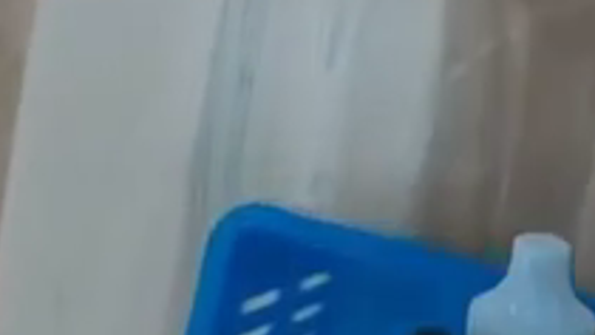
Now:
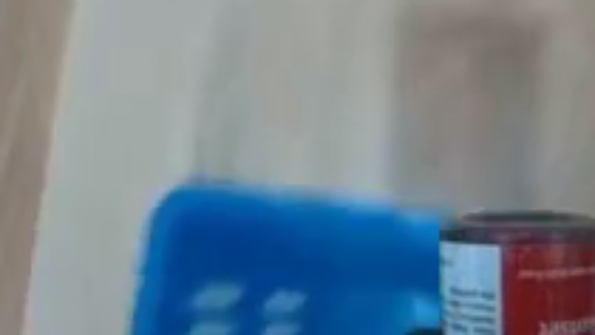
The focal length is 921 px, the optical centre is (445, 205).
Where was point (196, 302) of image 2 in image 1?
[246, 307]
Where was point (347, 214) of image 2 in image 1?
[433, 255]
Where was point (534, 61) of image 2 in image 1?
out of view
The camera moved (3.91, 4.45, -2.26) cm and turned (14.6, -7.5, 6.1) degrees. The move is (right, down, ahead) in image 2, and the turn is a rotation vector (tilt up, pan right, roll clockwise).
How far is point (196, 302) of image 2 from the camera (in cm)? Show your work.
In image 1: (246, 307)
Lens distortion: small
Corrected for the turn = (246, 307) rotated by (-14.6, 7.5, -6.1) degrees = (386, 568)
Disparity in y = 568 - 302 = 266 px
Pixels from centre = 568 - 205 = 363 px
Depth = (focal length · move down - pixels from centre · move ahead) / disparity = (921 · 4.45 - 363 · (-2.26)) / 266 = (4098.45 - (-820.38)) / 266 = 4918.83 / 266 = 18.5 cm
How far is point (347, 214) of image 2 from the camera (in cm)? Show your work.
In image 1: (433, 255)
Lens distortion: small
Corrected for the turn = (433, 255) rotated by (-14.6, 7.5, -6.1) degrees = (576, 495)
Disparity in y = 495 - 214 = 281 px
Pixels from centre = 495 - 205 = 290 px
Depth = (focal length · move down - pixels from centre · move ahead) / disparity = (921 · 4.45 - 290 · (-2.26)) / 281 = (4098.45 - (-655.4)) / 281 = 4753.85 / 281 = 16.9 cm
